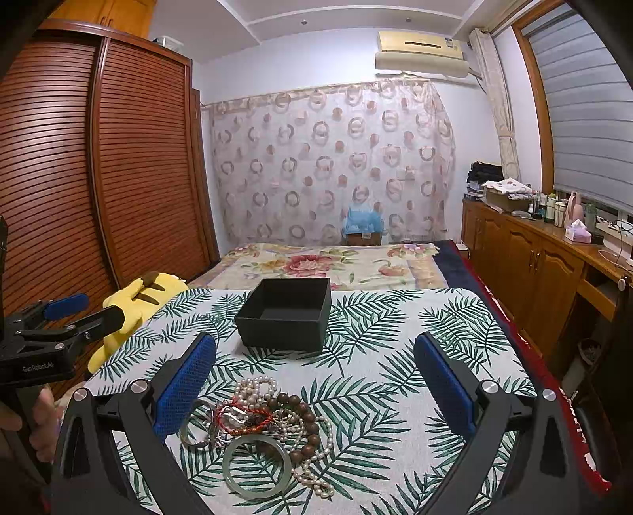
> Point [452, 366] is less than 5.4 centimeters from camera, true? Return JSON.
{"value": false}
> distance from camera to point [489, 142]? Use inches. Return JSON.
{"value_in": 64.0}
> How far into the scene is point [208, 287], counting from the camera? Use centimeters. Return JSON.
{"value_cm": 106.7}
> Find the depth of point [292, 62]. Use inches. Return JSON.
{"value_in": 66.5}
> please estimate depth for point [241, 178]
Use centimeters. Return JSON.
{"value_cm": 218.1}
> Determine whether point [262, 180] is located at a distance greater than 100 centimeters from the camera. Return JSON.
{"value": true}
